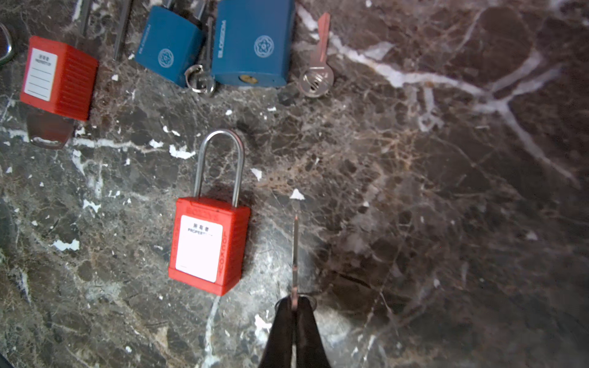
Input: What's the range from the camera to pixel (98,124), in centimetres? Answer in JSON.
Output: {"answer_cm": 16.0}
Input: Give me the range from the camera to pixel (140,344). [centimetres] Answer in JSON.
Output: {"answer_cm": 15.6}
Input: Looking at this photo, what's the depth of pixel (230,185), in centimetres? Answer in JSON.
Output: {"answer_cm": 13.3}
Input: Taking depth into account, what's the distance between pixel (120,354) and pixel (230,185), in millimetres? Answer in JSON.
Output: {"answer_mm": 158}
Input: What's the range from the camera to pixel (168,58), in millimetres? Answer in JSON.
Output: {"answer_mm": 126}
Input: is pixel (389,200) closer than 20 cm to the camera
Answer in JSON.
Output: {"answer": true}
